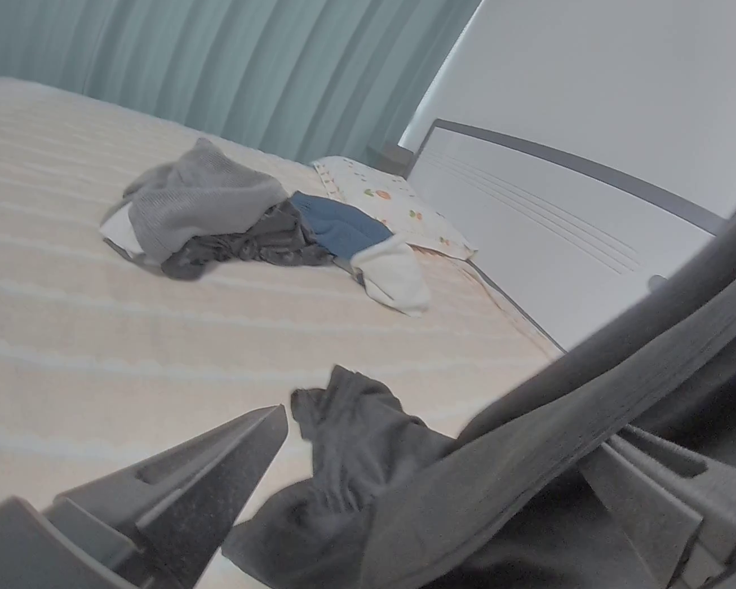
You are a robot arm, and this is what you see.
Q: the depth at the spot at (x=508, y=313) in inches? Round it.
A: Approx. 27 in
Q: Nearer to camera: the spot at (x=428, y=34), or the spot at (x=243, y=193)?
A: The spot at (x=243, y=193)
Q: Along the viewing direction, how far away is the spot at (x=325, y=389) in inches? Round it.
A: Approx. 11 in
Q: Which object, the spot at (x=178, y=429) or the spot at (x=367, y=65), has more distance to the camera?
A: The spot at (x=367, y=65)
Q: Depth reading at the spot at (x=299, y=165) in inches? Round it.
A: Approx. 45 in
